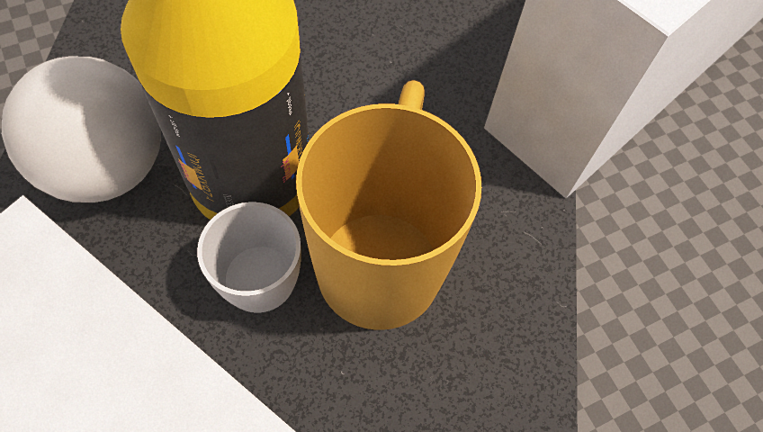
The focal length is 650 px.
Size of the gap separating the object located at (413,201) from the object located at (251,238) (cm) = 0.4
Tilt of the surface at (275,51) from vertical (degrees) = 31
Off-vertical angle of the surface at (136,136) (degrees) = 24
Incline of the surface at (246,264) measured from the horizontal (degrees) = 0
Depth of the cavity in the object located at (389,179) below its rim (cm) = 8.9
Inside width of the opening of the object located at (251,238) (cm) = 4.2
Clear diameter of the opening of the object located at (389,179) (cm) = 6.7
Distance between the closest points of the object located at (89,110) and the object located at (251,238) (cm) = 4.8
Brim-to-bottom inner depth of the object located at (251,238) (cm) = 3.6
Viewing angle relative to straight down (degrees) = 27
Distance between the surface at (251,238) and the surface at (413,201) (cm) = 8.3
